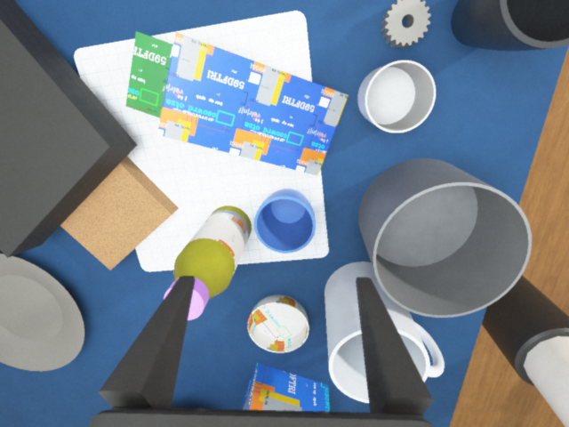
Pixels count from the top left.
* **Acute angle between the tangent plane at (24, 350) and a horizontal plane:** 22°
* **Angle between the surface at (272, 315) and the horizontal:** 0°
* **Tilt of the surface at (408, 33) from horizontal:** 0°
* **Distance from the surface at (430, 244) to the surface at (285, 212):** 16 cm
